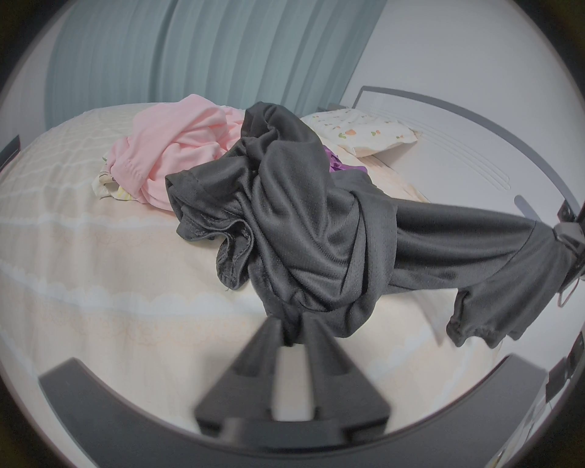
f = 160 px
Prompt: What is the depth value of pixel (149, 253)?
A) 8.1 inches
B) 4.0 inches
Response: B

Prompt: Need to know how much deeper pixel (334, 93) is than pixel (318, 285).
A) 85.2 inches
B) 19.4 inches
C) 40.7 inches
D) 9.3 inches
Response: C

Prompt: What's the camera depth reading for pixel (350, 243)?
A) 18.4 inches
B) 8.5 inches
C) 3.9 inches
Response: C

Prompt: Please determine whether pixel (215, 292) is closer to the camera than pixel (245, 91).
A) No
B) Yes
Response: B

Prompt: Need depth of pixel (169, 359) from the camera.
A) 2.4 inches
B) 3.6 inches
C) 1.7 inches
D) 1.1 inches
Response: A

